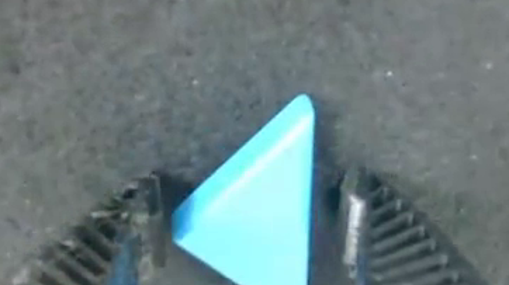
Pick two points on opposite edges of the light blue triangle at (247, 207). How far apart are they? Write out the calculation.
True size ≈ 2.5 cm
Edges: (180, 204), (310, 210)
Apparent size = √((310 - 180)² + (210 - 204)²) = 130 px
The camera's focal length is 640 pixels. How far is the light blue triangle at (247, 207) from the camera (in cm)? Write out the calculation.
Distance = focal length × true size / apparent size = 640 × 2.5 / 130 = 12.3 cm
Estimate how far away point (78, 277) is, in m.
0.097
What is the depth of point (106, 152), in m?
0.116
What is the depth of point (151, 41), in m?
0.106
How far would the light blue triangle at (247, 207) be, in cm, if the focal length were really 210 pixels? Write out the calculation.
Distance = focal length × true size / apparent size = 210 × 2.5 / 130 = 4.0 cm
